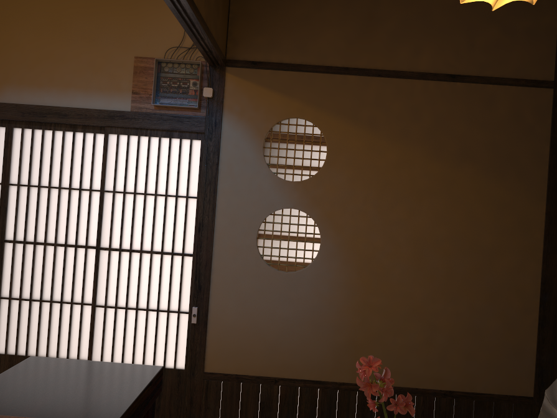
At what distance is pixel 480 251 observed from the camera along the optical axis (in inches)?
140

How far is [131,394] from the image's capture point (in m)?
1.75

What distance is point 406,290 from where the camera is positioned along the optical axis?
11.8 feet

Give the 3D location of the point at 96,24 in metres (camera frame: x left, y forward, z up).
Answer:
(1.20, 3.64, 1.22)

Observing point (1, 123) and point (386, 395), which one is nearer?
point (386, 395)

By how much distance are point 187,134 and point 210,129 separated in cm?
16

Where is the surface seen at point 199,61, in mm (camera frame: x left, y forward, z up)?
(511, 3558, 955)

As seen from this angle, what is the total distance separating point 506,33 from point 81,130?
2.88 metres

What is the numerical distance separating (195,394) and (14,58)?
251 cm

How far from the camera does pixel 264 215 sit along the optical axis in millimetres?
3618

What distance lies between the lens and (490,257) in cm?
356

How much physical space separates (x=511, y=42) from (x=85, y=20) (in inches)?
110

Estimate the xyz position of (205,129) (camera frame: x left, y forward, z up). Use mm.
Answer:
(477, 3616, 519)

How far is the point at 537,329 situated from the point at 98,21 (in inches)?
138

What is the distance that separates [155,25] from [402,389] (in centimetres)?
287

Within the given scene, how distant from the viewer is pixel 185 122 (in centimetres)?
362

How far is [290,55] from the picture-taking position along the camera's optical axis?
3.59 meters

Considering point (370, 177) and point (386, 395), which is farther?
point (370, 177)

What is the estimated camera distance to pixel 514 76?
353 centimetres

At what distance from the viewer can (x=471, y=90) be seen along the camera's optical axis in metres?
3.54
